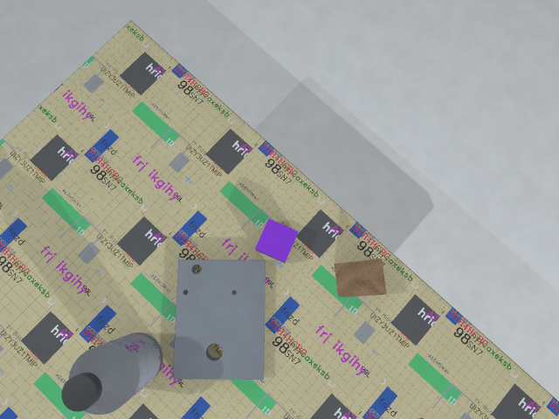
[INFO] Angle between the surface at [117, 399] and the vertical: 29°
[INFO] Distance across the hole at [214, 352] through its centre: 2.0 cm
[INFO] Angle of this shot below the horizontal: 81°
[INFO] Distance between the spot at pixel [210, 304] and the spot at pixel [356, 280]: 18.4 cm
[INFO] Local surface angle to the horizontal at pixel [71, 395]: 0°
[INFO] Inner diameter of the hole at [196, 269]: 1.2 cm
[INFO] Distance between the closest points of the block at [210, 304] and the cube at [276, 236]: 0.8 cm
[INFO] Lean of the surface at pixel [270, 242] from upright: 90°
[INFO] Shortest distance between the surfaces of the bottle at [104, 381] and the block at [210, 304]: 1.7 cm
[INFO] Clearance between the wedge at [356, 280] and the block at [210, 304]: 9.0 cm
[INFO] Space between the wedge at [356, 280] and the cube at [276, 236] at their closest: 6.0 cm
